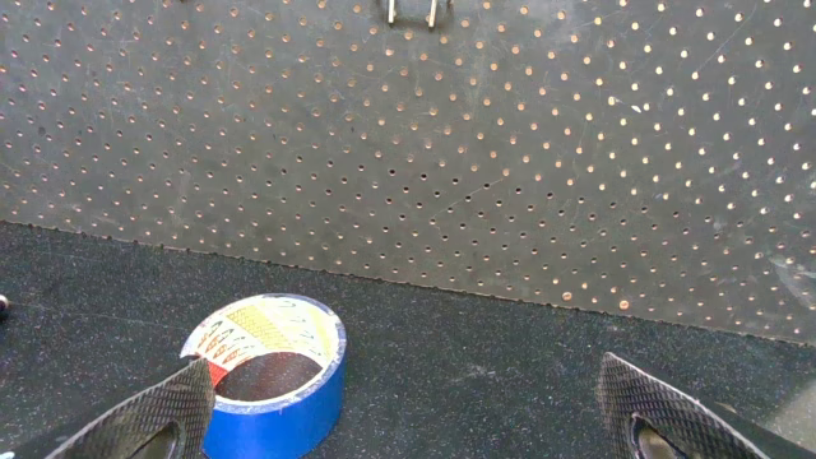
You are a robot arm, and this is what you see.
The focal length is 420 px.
How far does the pegboard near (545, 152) sit to either side of the jaws?
[a] 0.102m to the right [b] 0.102m to the left
-> a
Along the approach vector, what's the offset from the TCP to the pegboard?
[a] 0.407m [b] 0.241m
-> b
What's the depth of the tape roll in this frame?
[a] 0.473m [b] 0.286m [c] 0.173m
-> b
Which direction and how far sideways to align the fingertips with the tape roll?
[a] 0.095m to the right [b] 0.095m to the left
-> b
